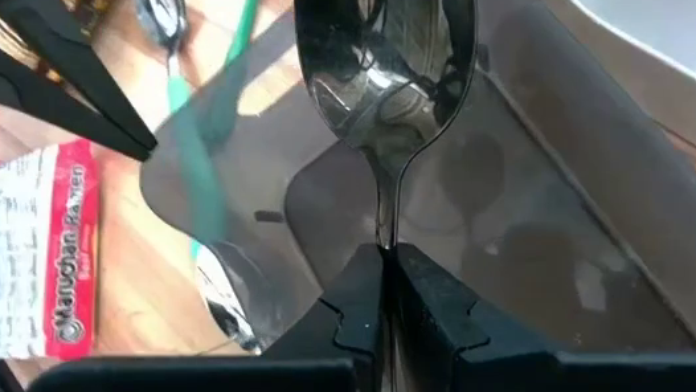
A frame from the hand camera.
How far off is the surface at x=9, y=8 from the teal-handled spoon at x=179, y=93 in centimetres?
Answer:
approx 14.2 cm
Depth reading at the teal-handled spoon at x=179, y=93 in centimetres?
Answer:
Roughly 25.9 cm.
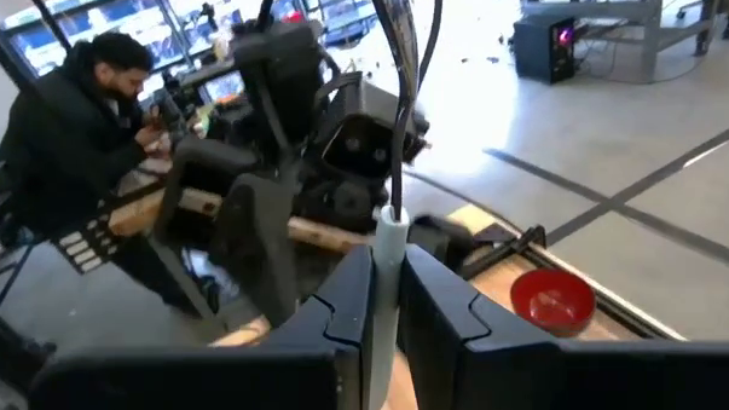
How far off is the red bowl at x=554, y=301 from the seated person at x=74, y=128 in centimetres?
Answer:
approx 153.5 cm
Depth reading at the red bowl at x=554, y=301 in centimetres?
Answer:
Roughly 60.9 cm.
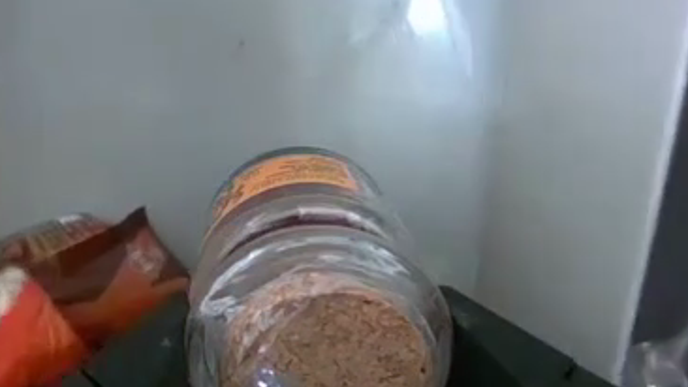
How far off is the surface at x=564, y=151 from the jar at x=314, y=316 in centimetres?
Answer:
approx 7.4 cm
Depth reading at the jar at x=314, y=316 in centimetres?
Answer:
Roughly 7.5 cm.
